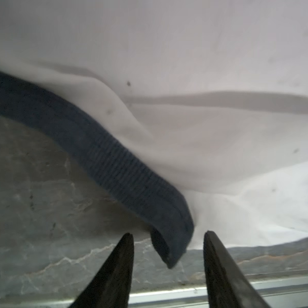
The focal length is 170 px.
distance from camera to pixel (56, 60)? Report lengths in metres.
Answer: Roughly 0.080 metres from the viewpoint.
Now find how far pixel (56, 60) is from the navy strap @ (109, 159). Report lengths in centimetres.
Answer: I get 4.8 centimetres.
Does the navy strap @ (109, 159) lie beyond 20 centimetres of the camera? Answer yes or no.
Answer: No.
